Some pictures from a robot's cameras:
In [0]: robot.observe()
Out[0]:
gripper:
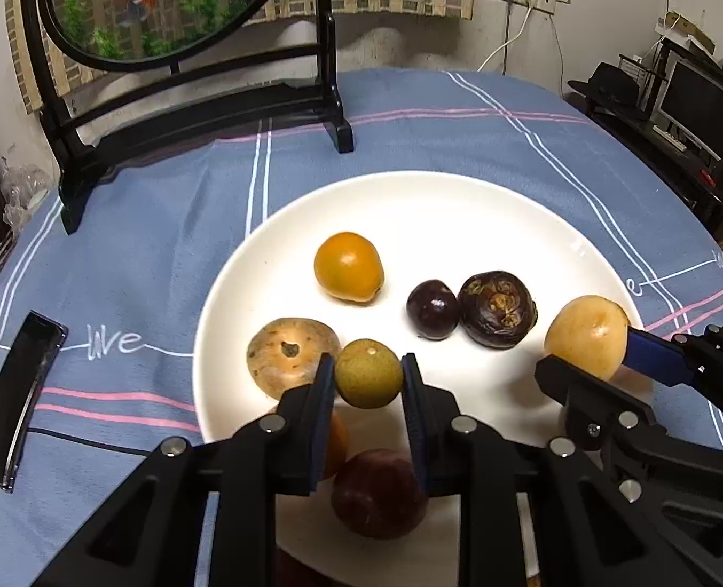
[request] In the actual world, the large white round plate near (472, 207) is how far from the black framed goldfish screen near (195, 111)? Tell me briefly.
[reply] I'd say 31.3 cm.
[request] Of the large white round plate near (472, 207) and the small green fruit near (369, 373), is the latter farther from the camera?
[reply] no
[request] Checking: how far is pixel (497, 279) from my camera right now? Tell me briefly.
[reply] Around 17.0 cm.
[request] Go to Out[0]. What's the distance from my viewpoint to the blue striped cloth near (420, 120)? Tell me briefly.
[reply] Close to 34.1 cm.
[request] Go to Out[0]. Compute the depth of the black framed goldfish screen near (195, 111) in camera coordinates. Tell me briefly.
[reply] The black framed goldfish screen near (195, 111) sits about 29.5 cm away.
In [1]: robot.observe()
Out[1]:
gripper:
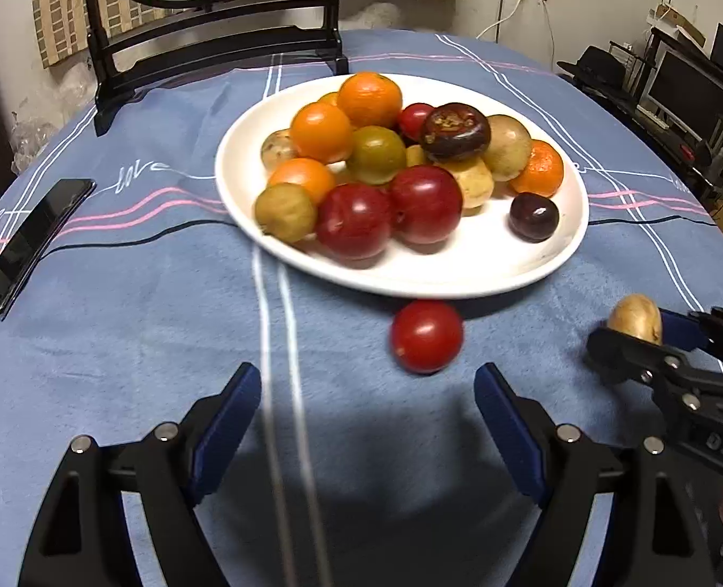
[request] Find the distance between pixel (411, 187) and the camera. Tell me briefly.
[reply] It's 15.2 cm away.
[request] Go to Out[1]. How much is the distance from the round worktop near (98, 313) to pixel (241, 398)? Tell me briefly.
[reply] About 12.8 cm, straight-line.
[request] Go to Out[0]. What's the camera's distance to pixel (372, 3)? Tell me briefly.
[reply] Close to 62.6 cm.
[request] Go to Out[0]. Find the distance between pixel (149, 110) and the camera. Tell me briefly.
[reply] Depth: 75.5 cm.
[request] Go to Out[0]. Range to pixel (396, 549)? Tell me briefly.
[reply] I'd say 10.7 cm.
